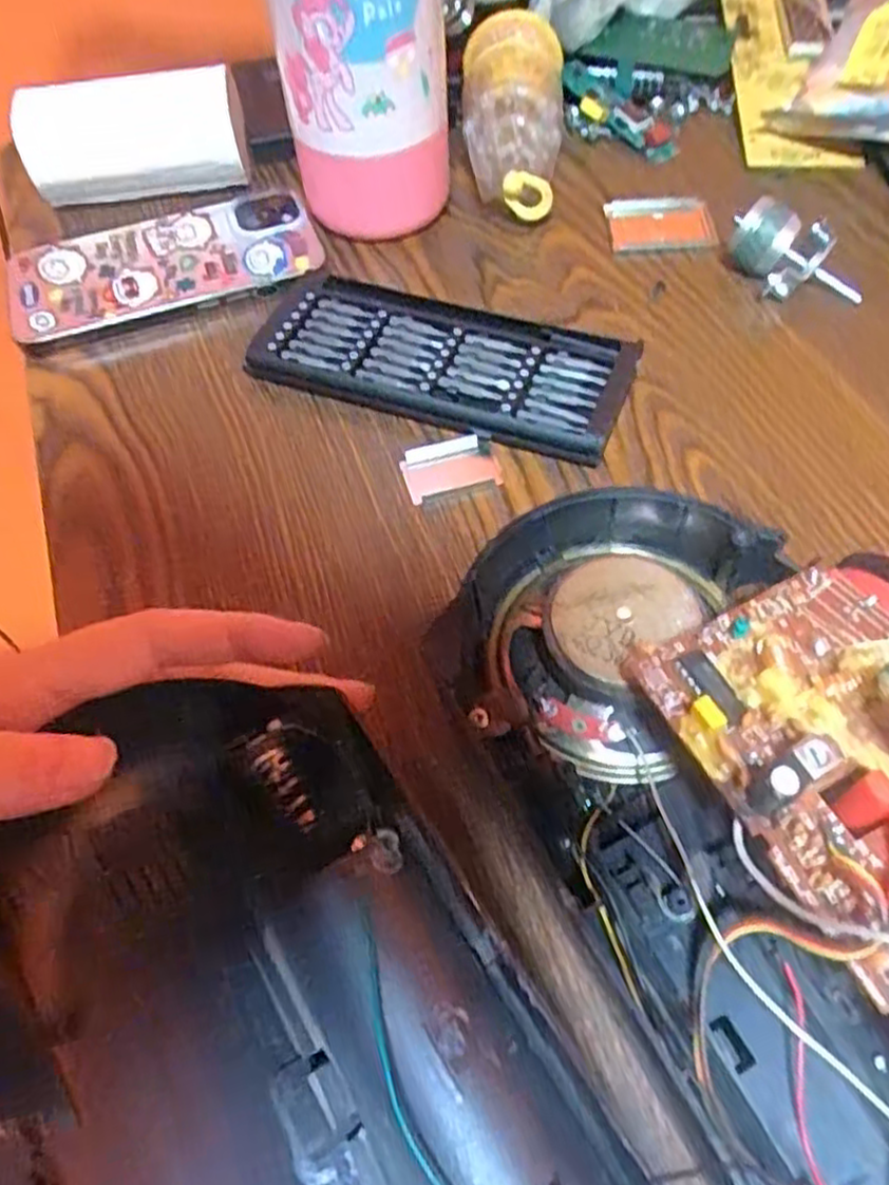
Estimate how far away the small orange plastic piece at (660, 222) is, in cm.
36.9
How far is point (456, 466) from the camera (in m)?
0.29
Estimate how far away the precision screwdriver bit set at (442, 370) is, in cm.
31.6
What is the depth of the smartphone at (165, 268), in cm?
37.3
